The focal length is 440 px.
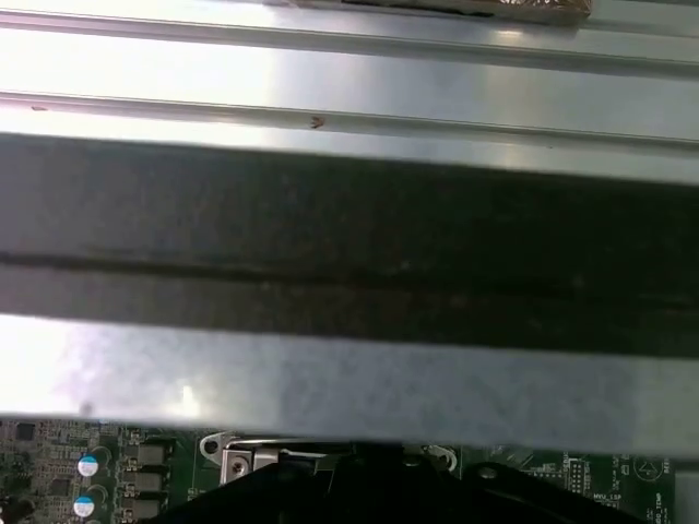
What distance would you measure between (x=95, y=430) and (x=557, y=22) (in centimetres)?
28.0

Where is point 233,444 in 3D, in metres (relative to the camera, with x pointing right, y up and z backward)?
(-0.045, -0.070, -0.170)

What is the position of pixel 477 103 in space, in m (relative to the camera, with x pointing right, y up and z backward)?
(0.065, 0.081, -0.213)

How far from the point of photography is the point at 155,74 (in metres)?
0.210

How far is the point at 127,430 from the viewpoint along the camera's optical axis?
0.564ft

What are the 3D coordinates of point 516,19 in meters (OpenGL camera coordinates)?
(0.083, 0.122, -0.212)

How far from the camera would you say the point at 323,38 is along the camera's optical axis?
0.696 feet

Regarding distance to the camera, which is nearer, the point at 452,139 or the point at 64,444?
the point at 64,444

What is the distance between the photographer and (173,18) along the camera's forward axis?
21.1 centimetres

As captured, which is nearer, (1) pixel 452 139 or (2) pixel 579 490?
(2) pixel 579 490

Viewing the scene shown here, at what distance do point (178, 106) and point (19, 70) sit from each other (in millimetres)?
79

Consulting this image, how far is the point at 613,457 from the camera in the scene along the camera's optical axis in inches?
6.94

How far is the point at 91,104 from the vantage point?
0.209m

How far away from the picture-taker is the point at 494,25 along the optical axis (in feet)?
0.698

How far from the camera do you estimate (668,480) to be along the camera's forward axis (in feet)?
0.579

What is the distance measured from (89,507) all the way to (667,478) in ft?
0.754

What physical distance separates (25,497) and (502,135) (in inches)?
10.34

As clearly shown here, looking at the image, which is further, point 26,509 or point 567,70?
point 567,70

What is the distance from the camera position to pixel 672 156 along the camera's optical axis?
21.3 cm

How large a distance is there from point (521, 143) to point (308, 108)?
10.8 cm

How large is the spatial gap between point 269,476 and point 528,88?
0.208 metres
